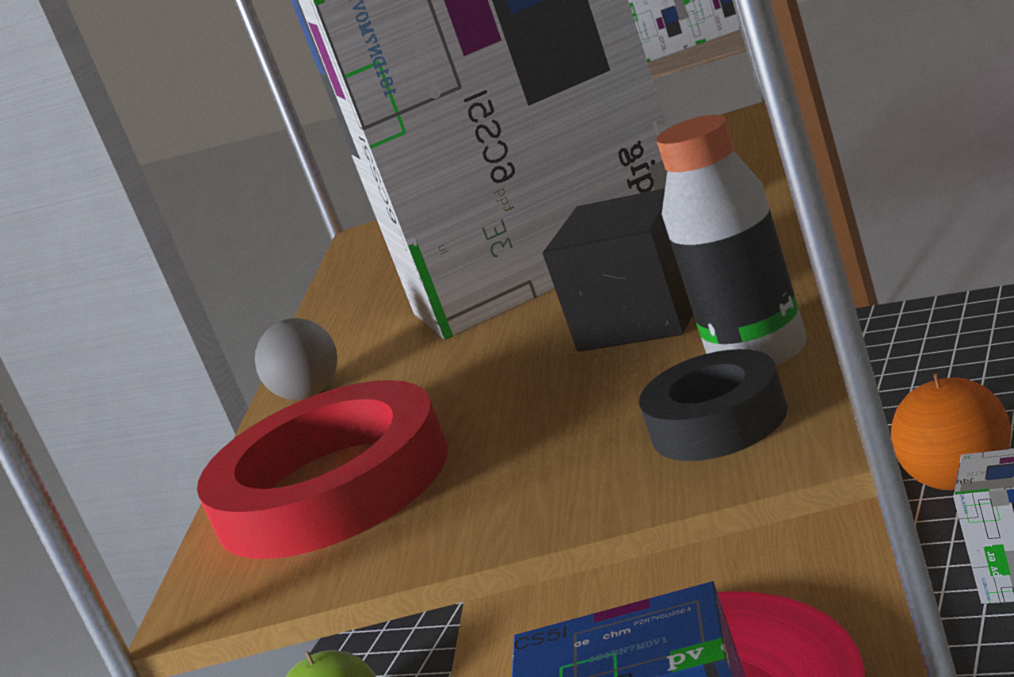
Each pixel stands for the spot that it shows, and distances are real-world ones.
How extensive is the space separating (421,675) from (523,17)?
0.50 meters

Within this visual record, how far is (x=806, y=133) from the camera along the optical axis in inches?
20.37

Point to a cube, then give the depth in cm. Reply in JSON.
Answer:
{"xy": [618, 273], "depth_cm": 72.9}

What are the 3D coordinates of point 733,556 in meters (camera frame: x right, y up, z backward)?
(0.156, -0.150, -1.079)

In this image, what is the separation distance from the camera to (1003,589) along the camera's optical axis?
947mm

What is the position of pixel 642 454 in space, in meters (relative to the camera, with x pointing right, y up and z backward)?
(0.056, -0.047, -0.639)

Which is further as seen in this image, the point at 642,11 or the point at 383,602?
the point at 642,11

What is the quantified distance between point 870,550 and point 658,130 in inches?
13.85

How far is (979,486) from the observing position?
0.93 metres

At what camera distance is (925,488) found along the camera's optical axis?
43.11 inches

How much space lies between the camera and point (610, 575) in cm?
111.0

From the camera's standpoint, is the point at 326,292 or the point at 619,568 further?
the point at 619,568

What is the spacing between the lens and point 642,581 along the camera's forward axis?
1.09m

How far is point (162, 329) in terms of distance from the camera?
2.27 m

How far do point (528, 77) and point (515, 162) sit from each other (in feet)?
0.15

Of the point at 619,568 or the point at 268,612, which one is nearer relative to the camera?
the point at 268,612

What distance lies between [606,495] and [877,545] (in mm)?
468

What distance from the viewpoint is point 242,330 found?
4.02m
